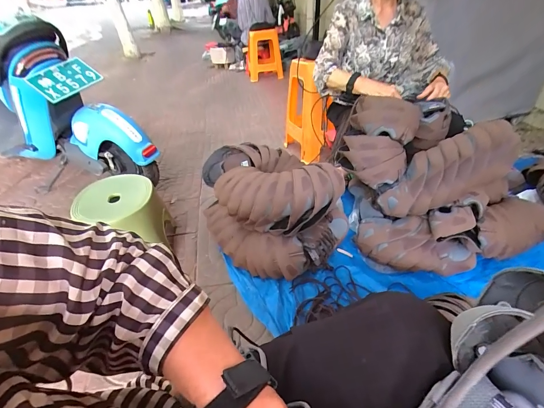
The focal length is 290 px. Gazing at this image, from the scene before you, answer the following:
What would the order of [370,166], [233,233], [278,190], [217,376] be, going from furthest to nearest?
1. [233,233]
2. [370,166]
3. [278,190]
4. [217,376]

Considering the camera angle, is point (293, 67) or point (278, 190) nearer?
point (278, 190)

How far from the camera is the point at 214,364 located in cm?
23.7

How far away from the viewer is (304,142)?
143.8 cm

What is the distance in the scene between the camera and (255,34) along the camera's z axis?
2.52 metres

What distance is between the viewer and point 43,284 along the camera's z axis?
0.20 m

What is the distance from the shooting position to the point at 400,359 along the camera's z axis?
29.0cm

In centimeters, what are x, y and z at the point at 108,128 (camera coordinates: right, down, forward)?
(-58.2, -27.0, 104.1)

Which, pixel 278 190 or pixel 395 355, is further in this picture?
pixel 278 190

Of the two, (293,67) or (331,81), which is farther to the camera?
(293,67)

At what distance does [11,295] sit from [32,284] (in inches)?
0.46

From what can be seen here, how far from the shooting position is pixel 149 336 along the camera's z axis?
0.791 feet

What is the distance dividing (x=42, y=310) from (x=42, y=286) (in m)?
0.02

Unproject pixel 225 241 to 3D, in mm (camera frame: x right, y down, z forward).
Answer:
(-149, 121, 932)

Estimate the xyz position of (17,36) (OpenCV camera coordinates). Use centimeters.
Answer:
(-82.0, -54.1, 94.8)

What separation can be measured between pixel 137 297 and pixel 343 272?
0.77m

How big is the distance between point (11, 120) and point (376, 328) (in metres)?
1.77

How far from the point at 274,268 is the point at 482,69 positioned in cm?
143.2

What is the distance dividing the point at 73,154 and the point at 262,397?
4.568 feet

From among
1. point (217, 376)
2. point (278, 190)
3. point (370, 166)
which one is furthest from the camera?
point (370, 166)

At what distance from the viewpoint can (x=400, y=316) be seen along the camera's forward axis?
32.7 cm

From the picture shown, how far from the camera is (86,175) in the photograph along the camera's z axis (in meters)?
1.40

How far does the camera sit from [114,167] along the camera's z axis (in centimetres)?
116.6
